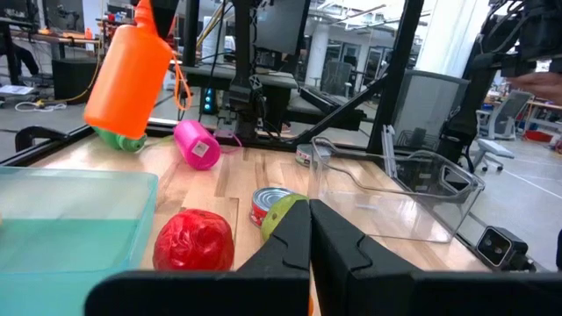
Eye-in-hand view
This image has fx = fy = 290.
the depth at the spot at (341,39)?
About 4290 millimeters.
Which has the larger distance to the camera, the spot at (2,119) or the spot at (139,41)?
The spot at (2,119).
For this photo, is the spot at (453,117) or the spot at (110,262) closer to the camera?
The spot at (110,262).
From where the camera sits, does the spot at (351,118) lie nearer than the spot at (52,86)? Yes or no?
Yes.
